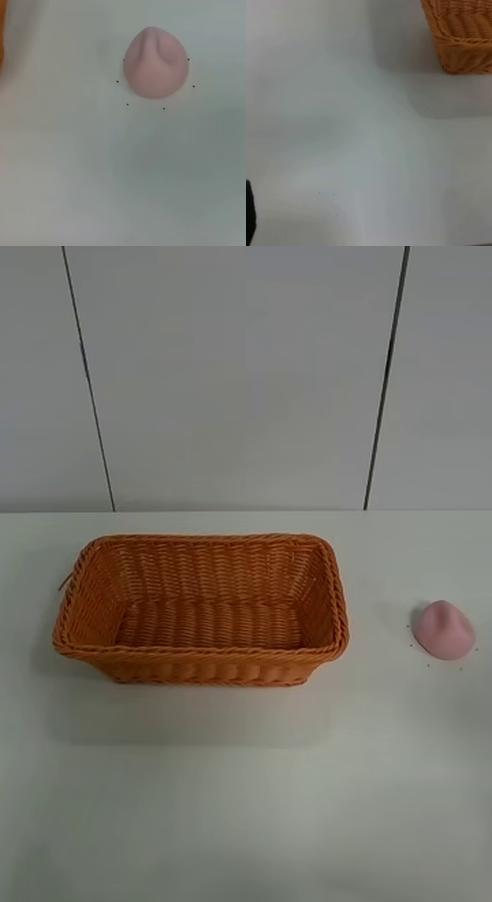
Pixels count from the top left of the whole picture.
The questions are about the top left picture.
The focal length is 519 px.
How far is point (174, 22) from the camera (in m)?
0.566
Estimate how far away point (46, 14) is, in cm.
58.3
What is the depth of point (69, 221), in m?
0.414
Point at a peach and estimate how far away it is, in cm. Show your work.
Location: (155, 62)
Endpoints: (138, 95), (173, 35)
Span in pixels = √((173 − 138)² + (95 − 35)²) = 69 px
True span ≈ 6.6 cm
Depth = focal length × true span / span in pixels = 519 × 6.6 / 69 = 49.6 cm
